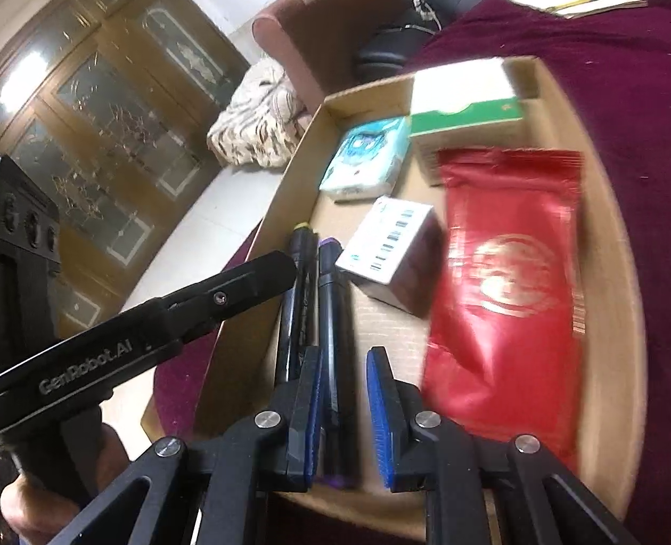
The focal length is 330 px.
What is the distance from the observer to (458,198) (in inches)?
5.98

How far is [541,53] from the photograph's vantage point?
23.3cm

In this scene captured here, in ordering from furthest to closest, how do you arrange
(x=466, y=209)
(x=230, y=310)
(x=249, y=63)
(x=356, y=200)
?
(x=249, y=63) → (x=356, y=200) → (x=466, y=209) → (x=230, y=310)

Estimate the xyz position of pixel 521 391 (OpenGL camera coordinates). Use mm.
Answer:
(66, -43, -97)

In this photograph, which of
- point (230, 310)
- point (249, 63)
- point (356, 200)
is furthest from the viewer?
point (249, 63)

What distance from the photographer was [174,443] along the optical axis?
0.065 m

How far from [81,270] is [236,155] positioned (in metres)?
1.768

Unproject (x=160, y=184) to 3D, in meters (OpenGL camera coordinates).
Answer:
(-1.563, 0.785, -2.550)

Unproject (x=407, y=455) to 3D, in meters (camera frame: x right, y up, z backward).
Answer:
(0.018, -0.045, -0.070)

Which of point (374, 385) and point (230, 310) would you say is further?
point (230, 310)

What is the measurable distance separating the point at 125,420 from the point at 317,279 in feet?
6.909

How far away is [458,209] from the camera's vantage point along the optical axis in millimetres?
148

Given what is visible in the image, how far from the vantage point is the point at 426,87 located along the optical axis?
19.8 centimetres

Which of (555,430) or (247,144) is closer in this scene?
(555,430)

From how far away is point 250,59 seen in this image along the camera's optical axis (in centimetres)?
264.3

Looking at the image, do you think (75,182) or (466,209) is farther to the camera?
(75,182)

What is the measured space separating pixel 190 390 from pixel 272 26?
122.6 centimetres

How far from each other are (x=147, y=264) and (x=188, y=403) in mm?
2946

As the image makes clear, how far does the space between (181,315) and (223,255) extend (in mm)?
1950

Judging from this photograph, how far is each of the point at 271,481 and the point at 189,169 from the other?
309.6cm

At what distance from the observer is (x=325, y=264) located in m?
0.199

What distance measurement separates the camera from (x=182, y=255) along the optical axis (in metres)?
2.314

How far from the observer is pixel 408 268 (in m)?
0.147
